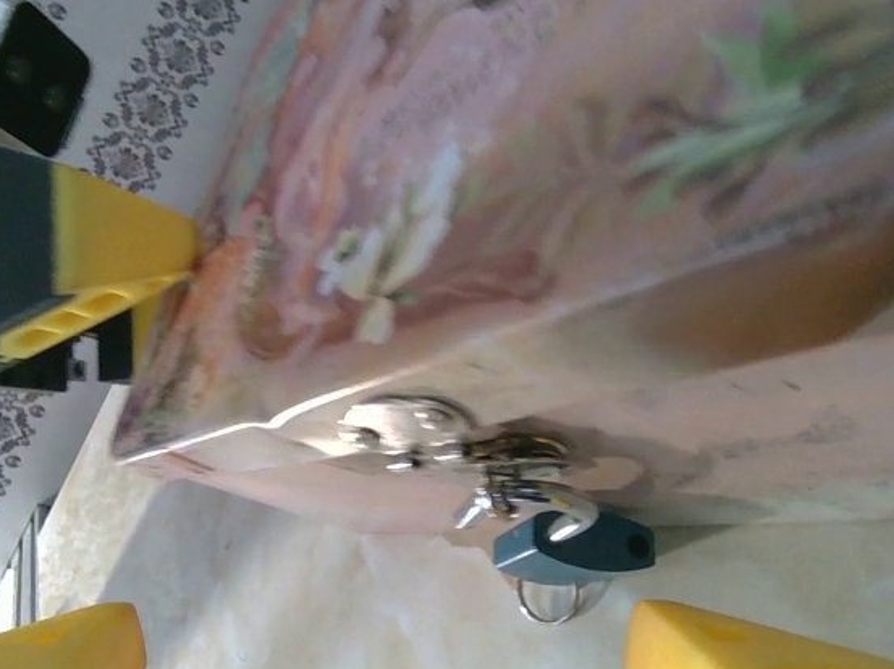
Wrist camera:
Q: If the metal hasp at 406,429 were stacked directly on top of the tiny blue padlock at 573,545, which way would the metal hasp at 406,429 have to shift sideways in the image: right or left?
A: right
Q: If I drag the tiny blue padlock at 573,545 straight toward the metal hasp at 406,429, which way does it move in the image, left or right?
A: left
